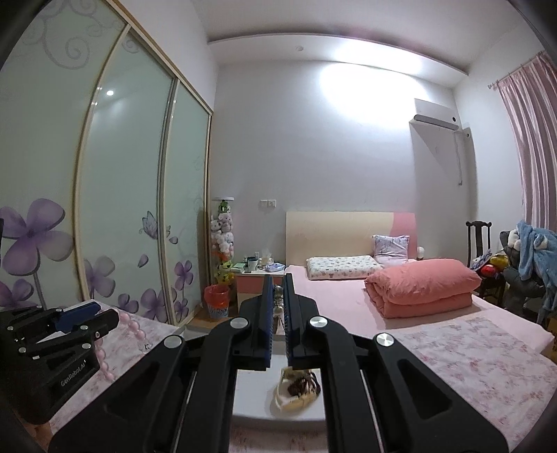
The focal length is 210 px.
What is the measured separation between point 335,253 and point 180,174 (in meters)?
1.664

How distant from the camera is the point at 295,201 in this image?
2.231 m

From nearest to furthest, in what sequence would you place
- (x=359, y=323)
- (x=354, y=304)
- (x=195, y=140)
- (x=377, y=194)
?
1. (x=359, y=323)
2. (x=354, y=304)
3. (x=195, y=140)
4. (x=377, y=194)

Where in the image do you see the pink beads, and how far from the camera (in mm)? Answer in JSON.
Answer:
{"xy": [134, 329], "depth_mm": 165}

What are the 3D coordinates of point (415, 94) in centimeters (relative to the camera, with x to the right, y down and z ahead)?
(186.9, -179.3, 205.8)

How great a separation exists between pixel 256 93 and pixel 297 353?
9.006ft

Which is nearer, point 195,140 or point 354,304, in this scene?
point 354,304

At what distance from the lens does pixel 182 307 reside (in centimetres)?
168.8

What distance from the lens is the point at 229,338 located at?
0.068 m

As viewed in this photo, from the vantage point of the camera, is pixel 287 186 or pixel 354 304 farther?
pixel 287 186

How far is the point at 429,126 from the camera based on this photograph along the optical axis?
2062 mm

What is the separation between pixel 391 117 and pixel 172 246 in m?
2.735

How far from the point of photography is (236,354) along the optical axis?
0.209ft

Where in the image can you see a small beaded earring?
(278, 300)

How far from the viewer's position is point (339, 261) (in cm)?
190.8

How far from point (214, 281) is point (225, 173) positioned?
1.177 metres

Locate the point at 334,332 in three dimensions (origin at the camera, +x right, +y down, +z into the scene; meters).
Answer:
(0.020, 0.039, 0.069)

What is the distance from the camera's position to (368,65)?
2103mm

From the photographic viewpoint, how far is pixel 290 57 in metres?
2.145
